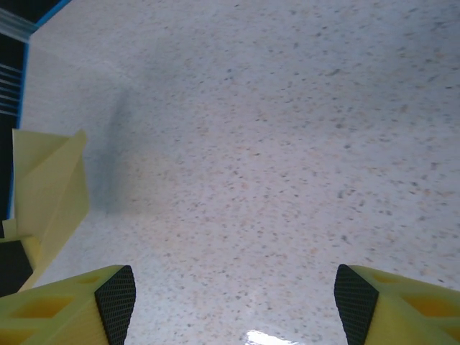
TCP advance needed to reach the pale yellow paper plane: 18 centimetres
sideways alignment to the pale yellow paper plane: 19 centimetres left
